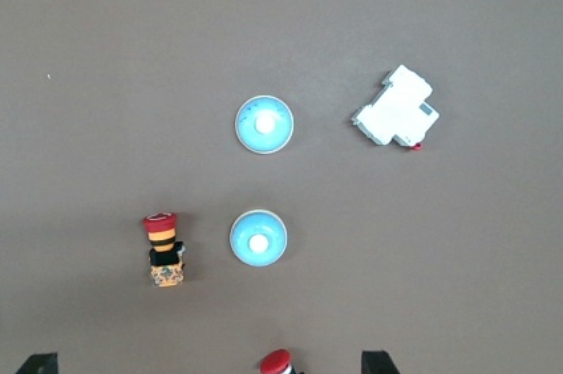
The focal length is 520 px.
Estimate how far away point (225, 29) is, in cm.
57.0
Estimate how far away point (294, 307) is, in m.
0.591
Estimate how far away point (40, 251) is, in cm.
59.4
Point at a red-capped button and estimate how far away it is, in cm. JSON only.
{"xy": [276, 361], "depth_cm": 57.6}
